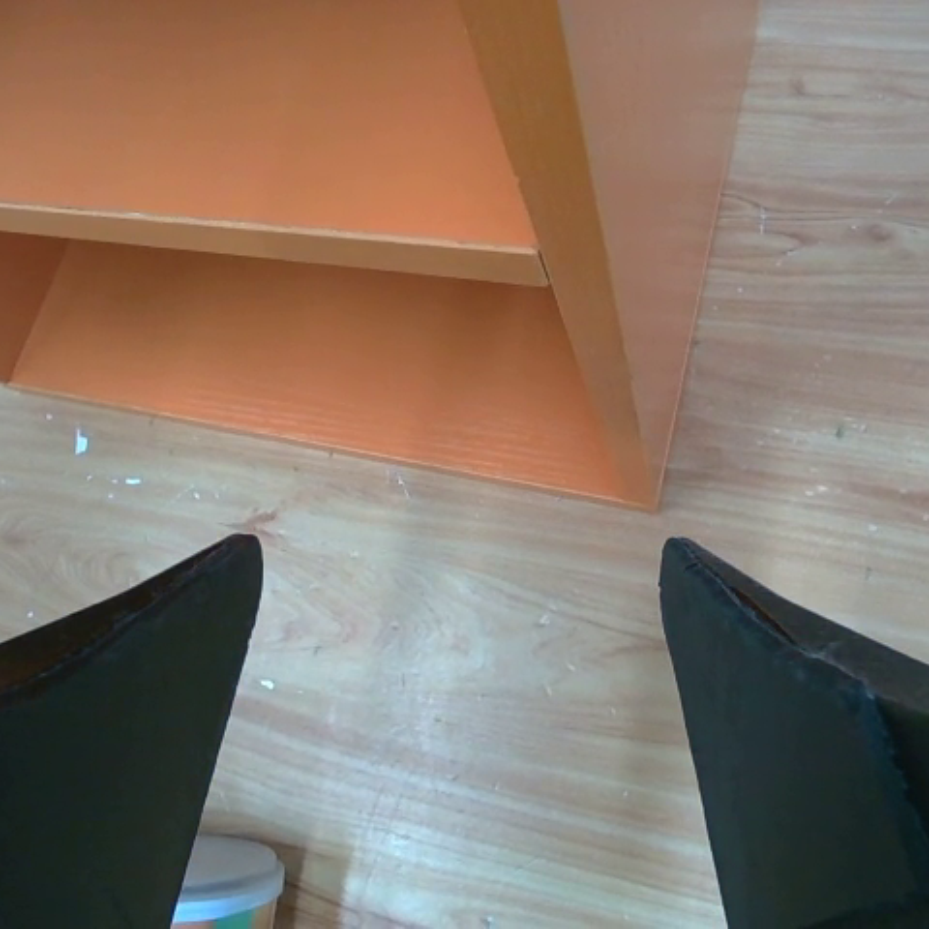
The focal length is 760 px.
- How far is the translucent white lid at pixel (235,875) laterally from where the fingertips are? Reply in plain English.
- For the fingers to line up with the translucent white lid at pixel (235,875), the hand should shift 0.080 metres left.
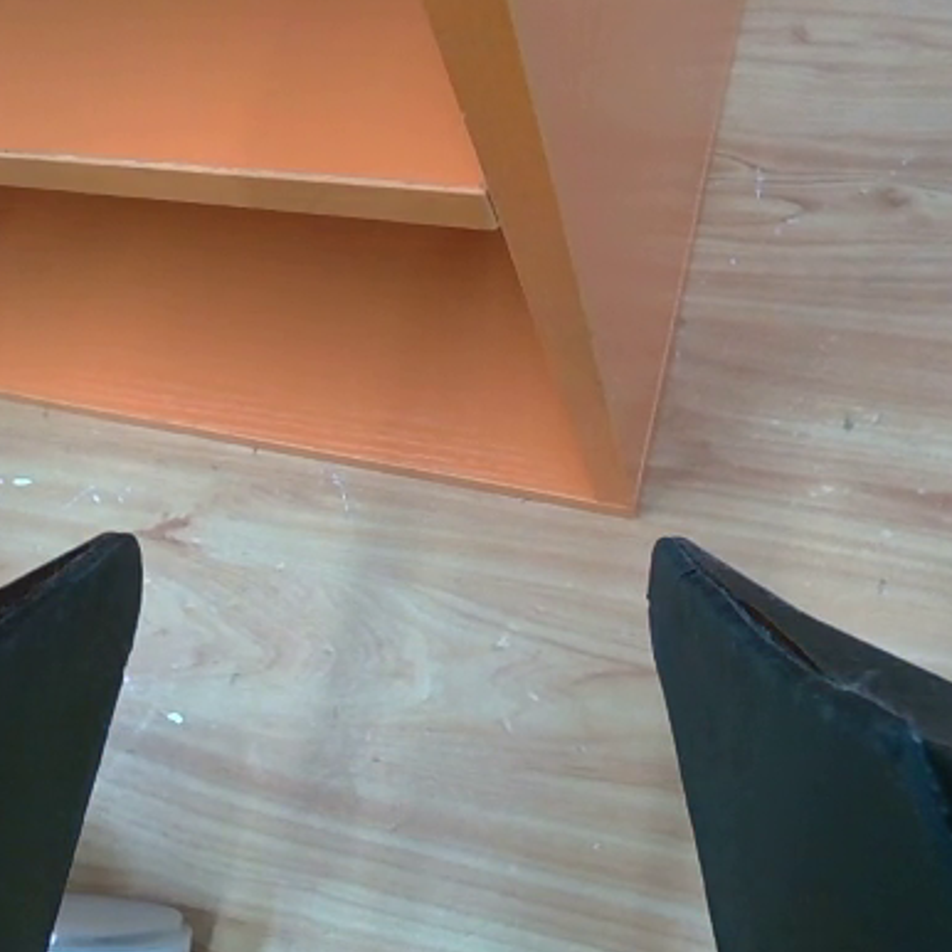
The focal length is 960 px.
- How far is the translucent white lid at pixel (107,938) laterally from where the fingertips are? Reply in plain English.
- For the fingers to line up with the translucent white lid at pixel (107,938), the hand should shift 0.085 metres left.
